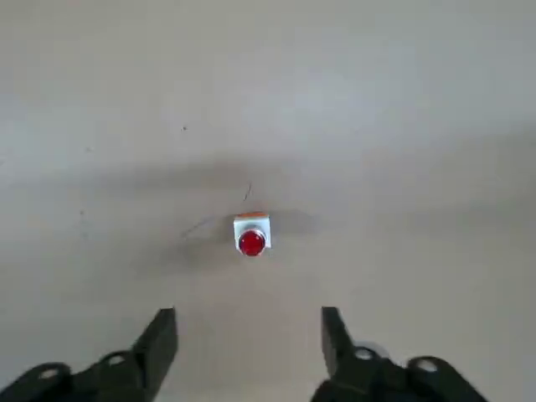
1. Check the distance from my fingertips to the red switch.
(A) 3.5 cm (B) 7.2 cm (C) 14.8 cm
(C)
